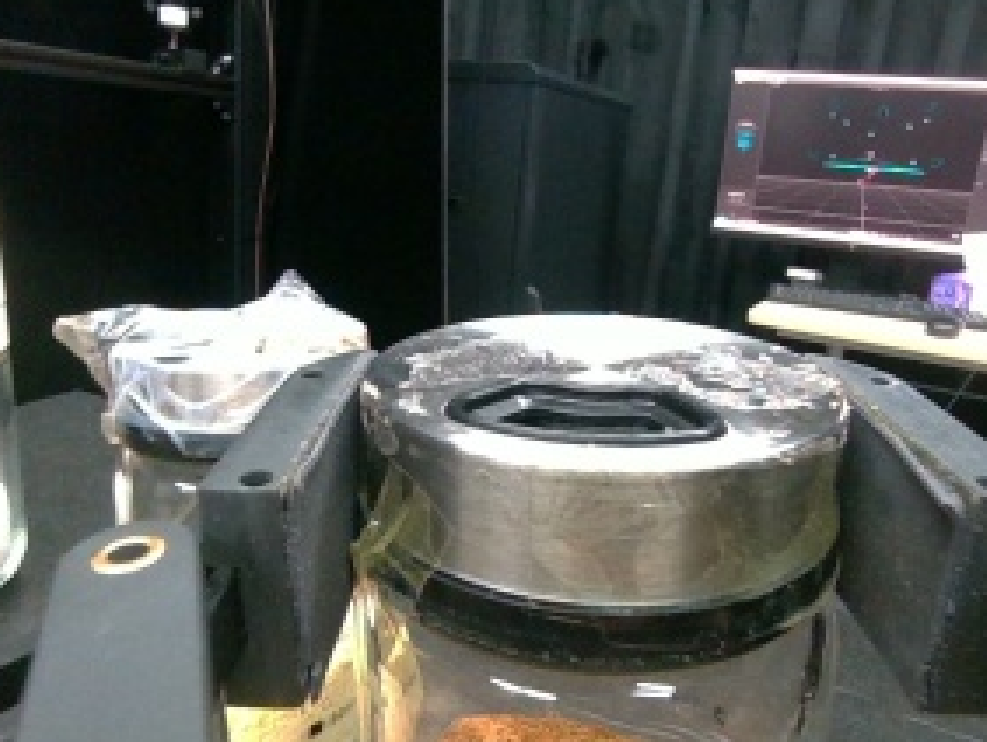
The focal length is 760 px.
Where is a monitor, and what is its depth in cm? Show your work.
Pixel: (873, 159)
Edges: (879, 248), (887, 76)
Size in the image = sqrt((887 - 879)**2 + (248 - 76)**2) = 172 px
Actual size ~ 34.2 cm
Depth = focal length * actual size / size in the image = 760 * 34.2 / 172 = 151.1 cm
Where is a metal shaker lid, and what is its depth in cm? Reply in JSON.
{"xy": [561, 512], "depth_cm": 6.6}
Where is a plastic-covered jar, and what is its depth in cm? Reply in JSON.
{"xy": [596, 547], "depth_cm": 6.6}
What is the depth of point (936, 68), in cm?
167.0
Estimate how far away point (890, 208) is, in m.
1.551
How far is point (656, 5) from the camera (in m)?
1.965
